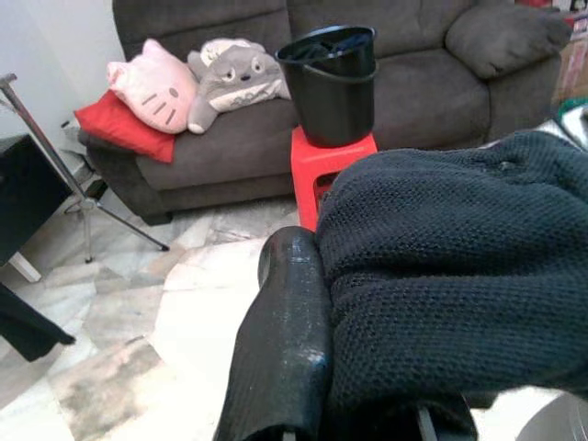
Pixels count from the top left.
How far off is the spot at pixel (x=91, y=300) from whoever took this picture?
54.2 inches
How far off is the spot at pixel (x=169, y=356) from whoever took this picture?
44.2 inches
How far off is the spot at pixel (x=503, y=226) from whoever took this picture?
2.4 inches
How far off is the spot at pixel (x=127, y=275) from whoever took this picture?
57.1 inches
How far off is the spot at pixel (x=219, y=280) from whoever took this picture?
52.4 inches
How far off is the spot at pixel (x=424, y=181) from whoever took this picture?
2.7 inches
